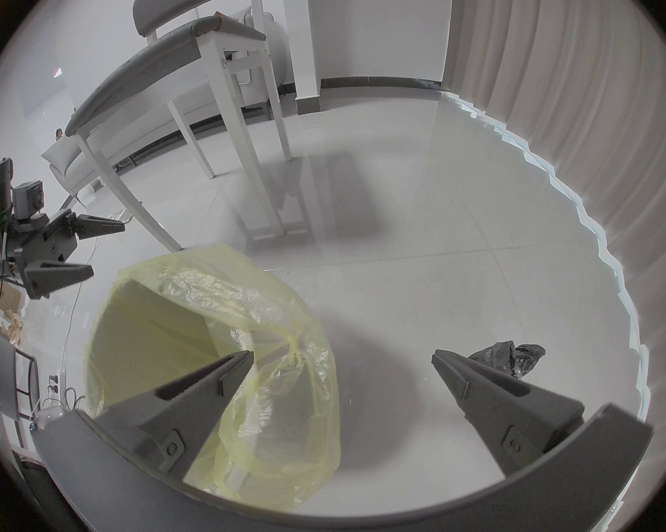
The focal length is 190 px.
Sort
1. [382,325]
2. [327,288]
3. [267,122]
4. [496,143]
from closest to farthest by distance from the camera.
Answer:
1. [382,325]
2. [327,288]
3. [496,143]
4. [267,122]

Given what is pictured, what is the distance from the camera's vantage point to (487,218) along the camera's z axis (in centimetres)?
44.7

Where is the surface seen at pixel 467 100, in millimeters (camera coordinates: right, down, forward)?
(1012, -1260, 969)

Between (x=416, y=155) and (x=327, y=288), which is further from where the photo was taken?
(x=416, y=155)

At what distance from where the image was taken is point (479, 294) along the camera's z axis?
346mm

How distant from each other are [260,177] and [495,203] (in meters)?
0.666

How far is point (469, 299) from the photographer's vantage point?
0.344 metres

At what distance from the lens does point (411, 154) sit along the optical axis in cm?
63.1

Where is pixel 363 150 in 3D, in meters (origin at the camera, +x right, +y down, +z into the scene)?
(0.113, -0.437, 0.658)

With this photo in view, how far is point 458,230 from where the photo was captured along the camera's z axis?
0.435 metres

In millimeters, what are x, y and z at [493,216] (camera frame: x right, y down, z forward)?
(471, -143, 449)

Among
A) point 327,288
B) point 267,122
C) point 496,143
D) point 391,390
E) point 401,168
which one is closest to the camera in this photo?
point 391,390

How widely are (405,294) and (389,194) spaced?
0.991ft

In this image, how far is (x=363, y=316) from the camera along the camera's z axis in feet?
1.163

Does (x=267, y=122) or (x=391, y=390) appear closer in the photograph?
(x=391, y=390)

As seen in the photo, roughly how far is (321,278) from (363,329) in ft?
0.444

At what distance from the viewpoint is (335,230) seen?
1.528 feet

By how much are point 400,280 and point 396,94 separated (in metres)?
1.580

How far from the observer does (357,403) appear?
0.280 metres

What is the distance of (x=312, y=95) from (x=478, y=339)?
1306 millimetres

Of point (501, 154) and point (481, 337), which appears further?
point (501, 154)

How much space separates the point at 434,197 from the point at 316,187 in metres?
0.353

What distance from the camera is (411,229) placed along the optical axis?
17.62 inches
